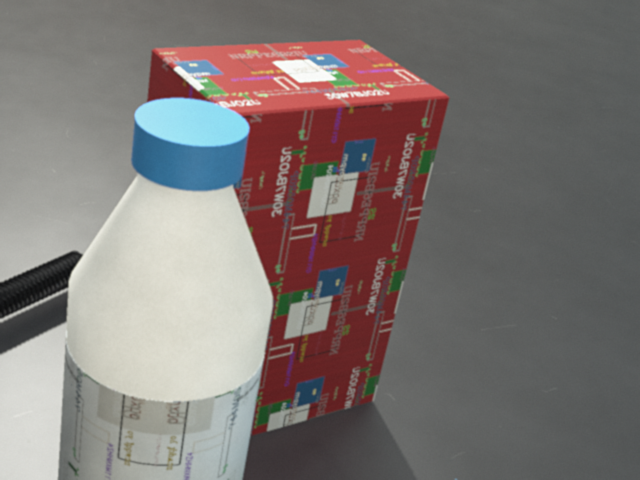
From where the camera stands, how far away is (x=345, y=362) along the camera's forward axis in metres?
0.43

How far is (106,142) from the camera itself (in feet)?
2.12

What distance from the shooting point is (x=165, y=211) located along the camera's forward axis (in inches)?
10.31

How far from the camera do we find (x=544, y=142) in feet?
2.55

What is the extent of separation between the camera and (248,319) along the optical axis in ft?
0.91

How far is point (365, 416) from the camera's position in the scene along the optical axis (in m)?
0.45

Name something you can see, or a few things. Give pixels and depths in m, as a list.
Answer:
- bottle (168, 312): 0.264 m

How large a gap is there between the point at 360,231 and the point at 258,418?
9.2 cm

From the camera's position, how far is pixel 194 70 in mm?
363

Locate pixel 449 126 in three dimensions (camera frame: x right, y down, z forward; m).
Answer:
(0.100, -0.088, 0.773)

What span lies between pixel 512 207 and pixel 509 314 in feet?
0.45

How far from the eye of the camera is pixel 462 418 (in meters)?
0.46

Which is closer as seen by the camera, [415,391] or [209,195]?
[209,195]

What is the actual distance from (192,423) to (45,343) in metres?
0.20

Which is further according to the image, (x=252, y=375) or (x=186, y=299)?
(x=252, y=375)

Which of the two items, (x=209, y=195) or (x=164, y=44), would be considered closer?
(x=209, y=195)

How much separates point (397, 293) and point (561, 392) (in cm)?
11.8

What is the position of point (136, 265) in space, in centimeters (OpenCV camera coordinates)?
(-4.8, 0.7, 26.4)
